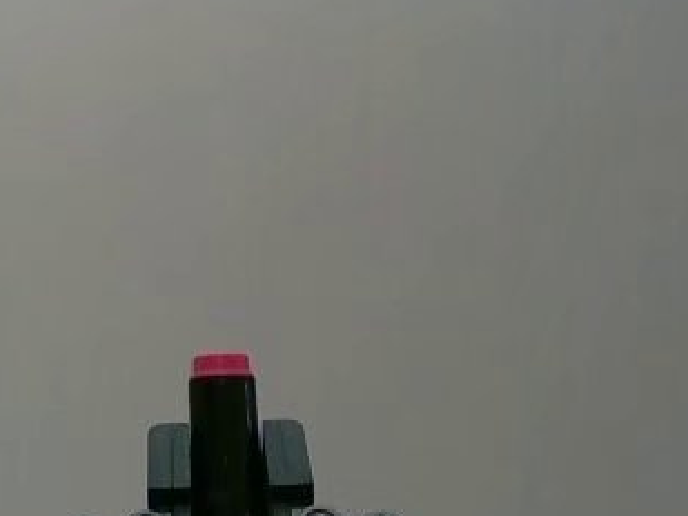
Range to the point at (573,463)? Answer: 41.1 cm or so.
Given 60 cm, is the point at (5,463) nearer the camera than that? Answer: Yep
For this image, determine the depth of the point at (266,368). Answer: The point at (266,368) sits about 41.2 cm away.
depth from camera for the point at (375,32) Answer: Looks like 40.1 cm.
